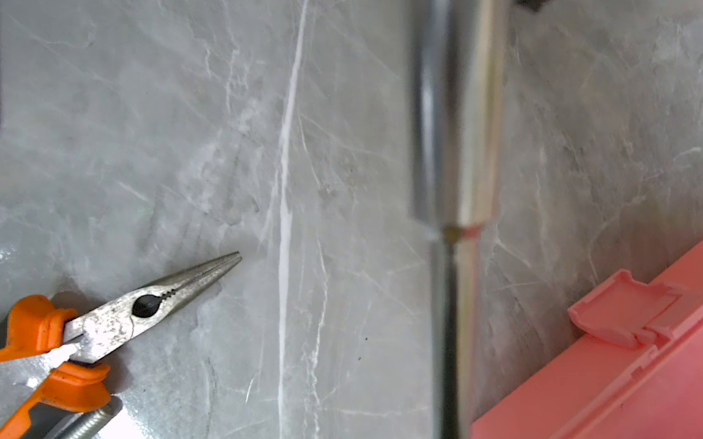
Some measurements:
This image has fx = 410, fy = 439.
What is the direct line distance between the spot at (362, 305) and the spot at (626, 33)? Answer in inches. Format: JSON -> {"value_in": 9.5}
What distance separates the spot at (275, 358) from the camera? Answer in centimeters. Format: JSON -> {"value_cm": 21.9}
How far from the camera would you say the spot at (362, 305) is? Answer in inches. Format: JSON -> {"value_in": 8.9}
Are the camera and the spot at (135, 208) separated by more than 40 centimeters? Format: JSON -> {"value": false}
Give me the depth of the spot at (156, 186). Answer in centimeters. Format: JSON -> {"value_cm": 22.2}
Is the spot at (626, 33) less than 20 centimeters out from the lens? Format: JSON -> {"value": false}
